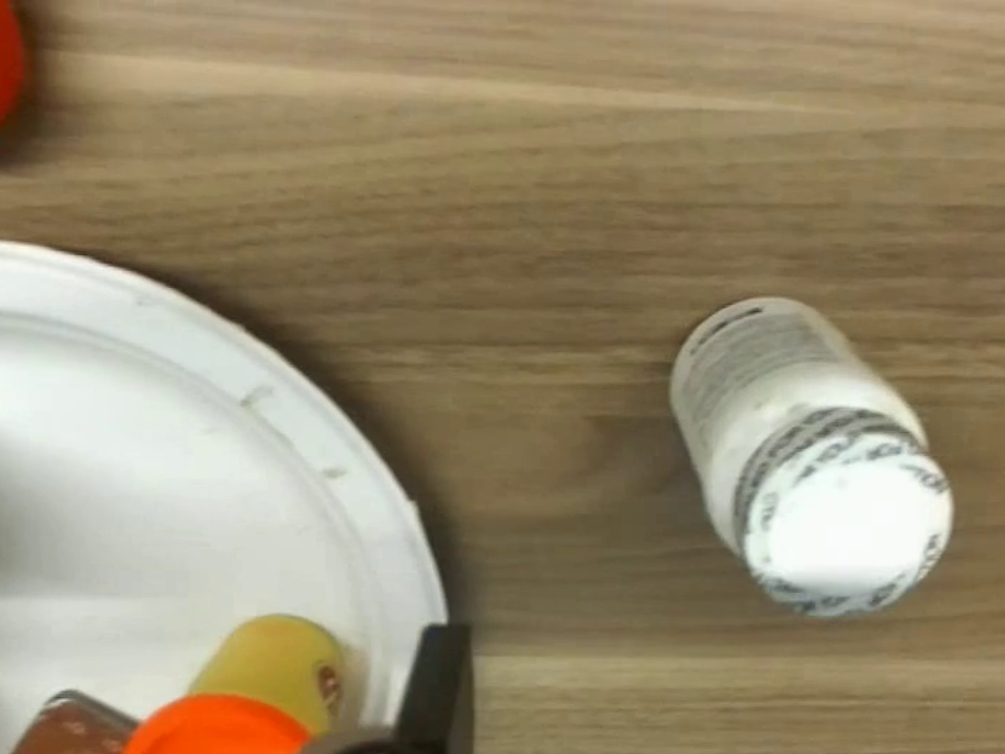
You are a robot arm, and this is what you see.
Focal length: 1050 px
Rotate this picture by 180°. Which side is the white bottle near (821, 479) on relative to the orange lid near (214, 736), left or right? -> left
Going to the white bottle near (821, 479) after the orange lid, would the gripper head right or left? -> right
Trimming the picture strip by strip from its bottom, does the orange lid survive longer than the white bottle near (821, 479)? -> no
